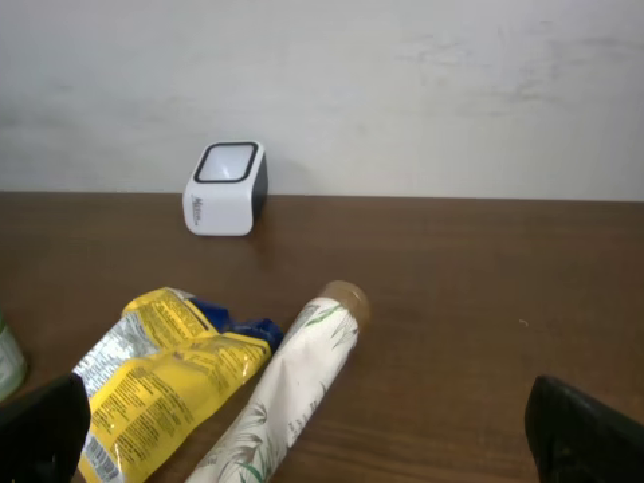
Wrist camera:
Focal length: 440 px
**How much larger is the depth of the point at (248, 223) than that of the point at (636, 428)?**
The depth of the point at (248, 223) exceeds that of the point at (636, 428) by 0.464 m.

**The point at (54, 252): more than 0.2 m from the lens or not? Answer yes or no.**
yes

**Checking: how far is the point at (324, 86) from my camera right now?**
The distance between the camera and the point at (324, 86) comes out to 0.573 m.

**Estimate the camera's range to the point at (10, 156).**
Along the camera's viewing axis, the point at (10, 156) is 0.724 m out.

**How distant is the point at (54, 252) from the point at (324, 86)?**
Going straight from the point at (324, 86) to the point at (54, 252) covers 0.410 m.

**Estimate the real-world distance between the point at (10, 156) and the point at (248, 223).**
Going straight from the point at (10, 156) to the point at (248, 223) covers 0.505 m.

